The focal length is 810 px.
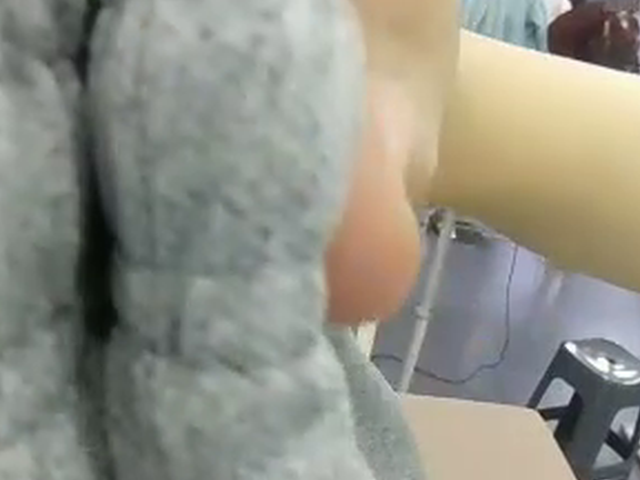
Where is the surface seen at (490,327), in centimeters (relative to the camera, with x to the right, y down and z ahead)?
(70.4, 35.2, 326.4)

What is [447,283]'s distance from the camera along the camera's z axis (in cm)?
362.1

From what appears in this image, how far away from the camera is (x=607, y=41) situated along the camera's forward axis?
12.108ft

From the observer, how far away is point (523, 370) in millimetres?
2986

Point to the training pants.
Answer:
[152, 354]

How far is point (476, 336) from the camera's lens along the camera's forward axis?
3179 mm

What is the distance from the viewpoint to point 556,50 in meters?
3.879

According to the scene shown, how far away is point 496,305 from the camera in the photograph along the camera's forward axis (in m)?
3.507

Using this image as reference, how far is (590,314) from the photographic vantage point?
362.0cm

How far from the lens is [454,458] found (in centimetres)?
81.5
